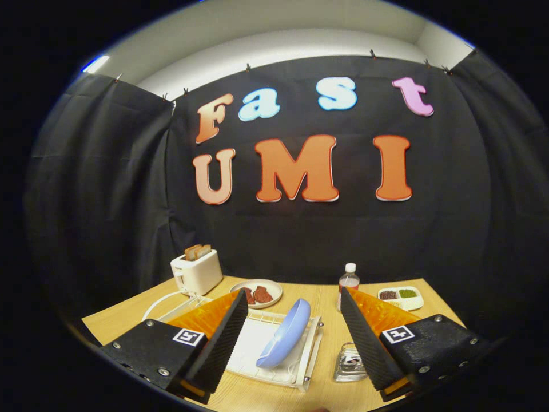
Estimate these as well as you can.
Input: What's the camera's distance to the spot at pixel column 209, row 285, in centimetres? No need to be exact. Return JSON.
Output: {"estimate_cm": 63}
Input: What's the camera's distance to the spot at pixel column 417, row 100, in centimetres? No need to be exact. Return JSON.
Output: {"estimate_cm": 51}
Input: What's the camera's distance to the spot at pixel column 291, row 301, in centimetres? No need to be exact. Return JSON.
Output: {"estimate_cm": 54}
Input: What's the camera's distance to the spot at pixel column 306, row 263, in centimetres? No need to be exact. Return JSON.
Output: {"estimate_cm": 74}
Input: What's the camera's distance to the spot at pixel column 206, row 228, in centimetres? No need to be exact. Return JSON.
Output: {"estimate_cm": 92}
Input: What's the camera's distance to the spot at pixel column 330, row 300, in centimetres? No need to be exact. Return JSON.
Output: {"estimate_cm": 52}
